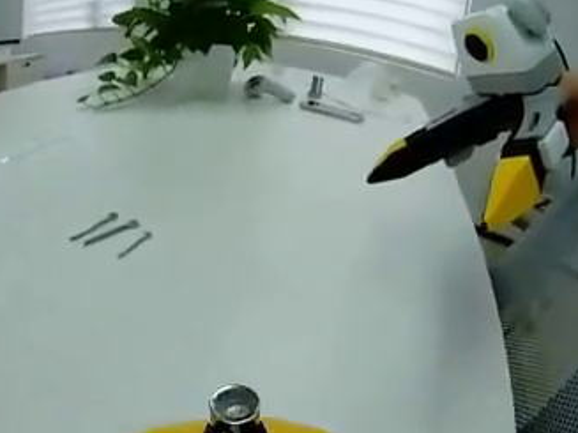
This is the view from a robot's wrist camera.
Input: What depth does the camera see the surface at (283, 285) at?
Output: The surface at (283, 285) appears at a camera distance of 26.0 centimetres.
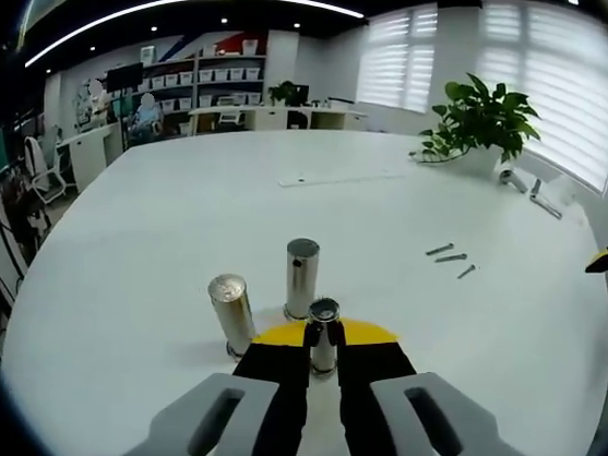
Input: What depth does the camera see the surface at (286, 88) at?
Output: The surface at (286, 88) appears at a camera distance of 275.1 centimetres.
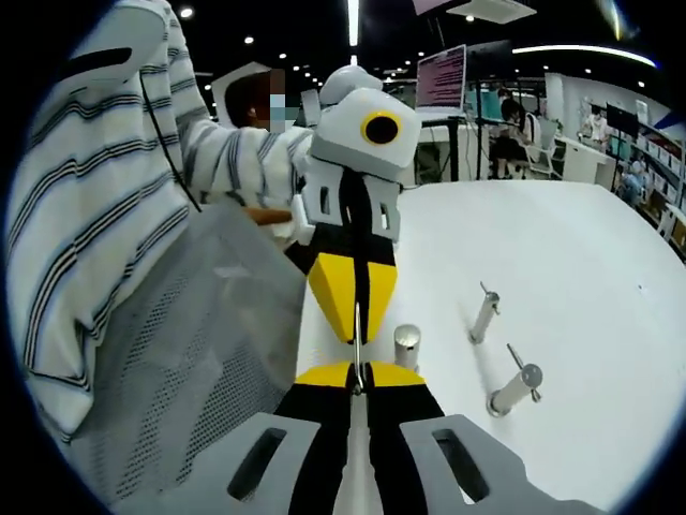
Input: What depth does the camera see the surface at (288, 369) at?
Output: The surface at (288, 369) appears at a camera distance of 24.3 centimetres.
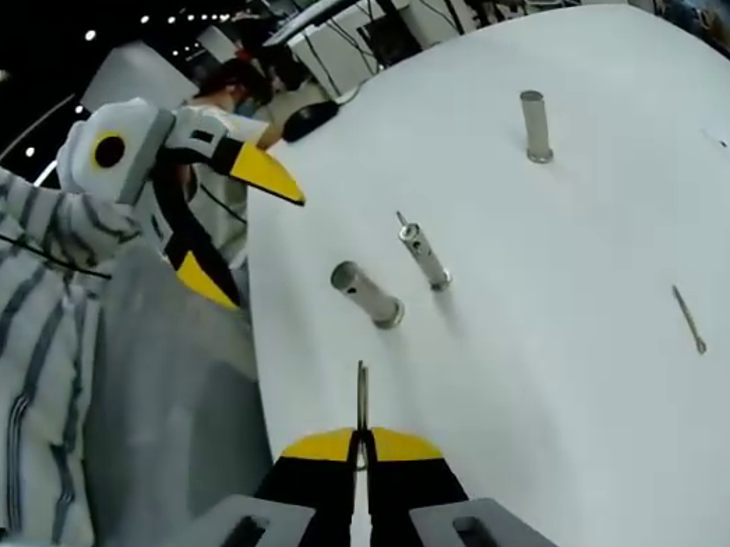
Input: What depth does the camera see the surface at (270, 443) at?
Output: The surface at (270, 443) appears at a camera distance of 21.8 centimetres.
